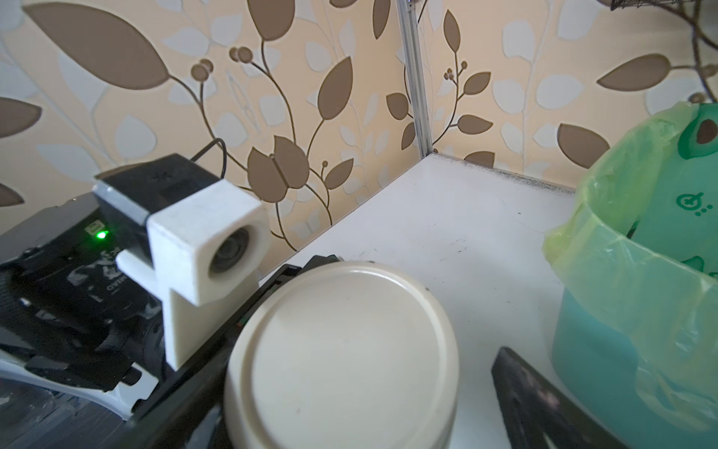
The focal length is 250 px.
### Tell me the distance from the camera to the beige lid @ x=341, y=350.
Options: 4 centimeters | 9 centimeters
9 centimeters

### how much do we translate the arm in the plane normal to the approach direction to target the beige lid @ x=341, y=350
Roughly is fine.
left 1 centimeter, up 1 centimeter

